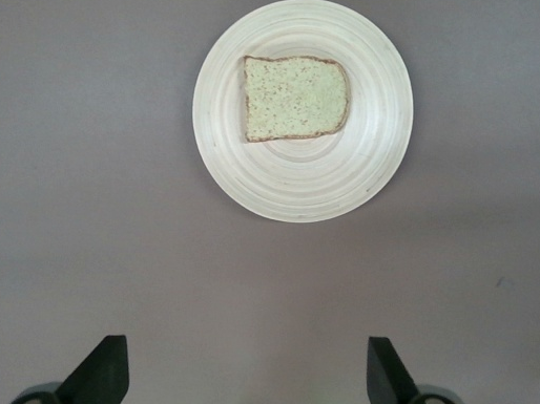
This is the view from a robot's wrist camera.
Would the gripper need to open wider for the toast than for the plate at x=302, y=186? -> no
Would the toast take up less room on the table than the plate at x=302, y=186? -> yes
